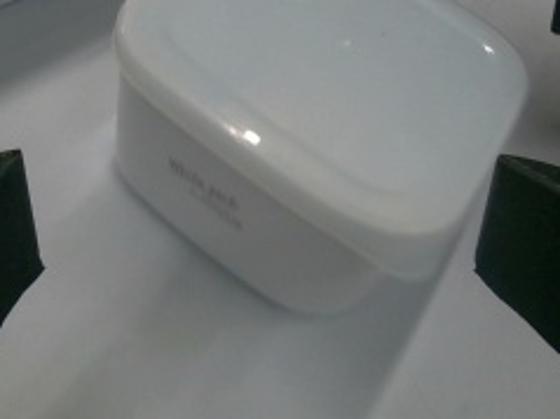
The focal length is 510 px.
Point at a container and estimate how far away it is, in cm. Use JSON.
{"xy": [324, 92], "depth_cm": 14.2}
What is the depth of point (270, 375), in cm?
15.9
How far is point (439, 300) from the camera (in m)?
0.192
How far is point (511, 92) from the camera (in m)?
0.166
